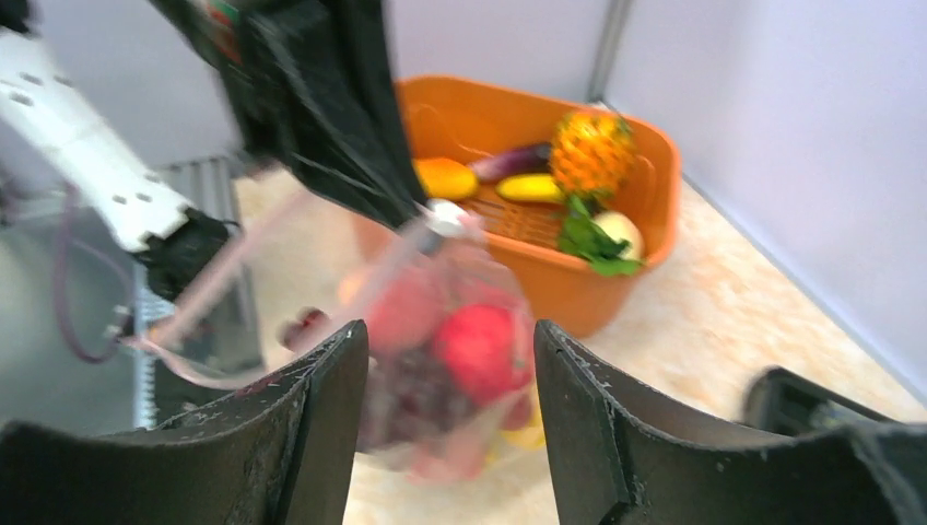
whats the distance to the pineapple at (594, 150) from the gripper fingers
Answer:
43.6 centimetres
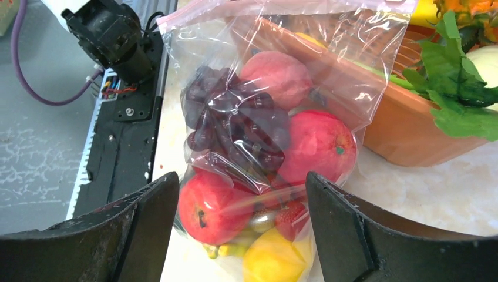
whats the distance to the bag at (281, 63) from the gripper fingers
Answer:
12.9 centimetres
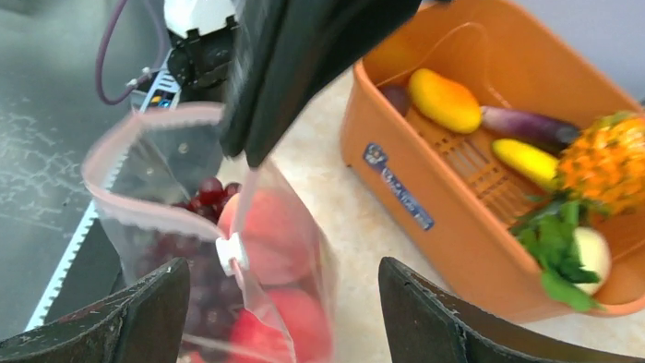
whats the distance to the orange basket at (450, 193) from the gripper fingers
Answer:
28.4 centimetres
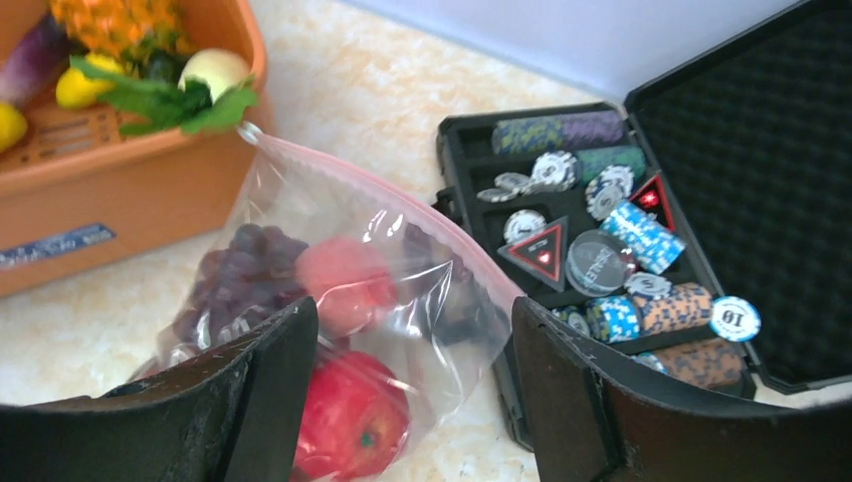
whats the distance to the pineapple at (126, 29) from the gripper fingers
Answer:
37.8 centimetres
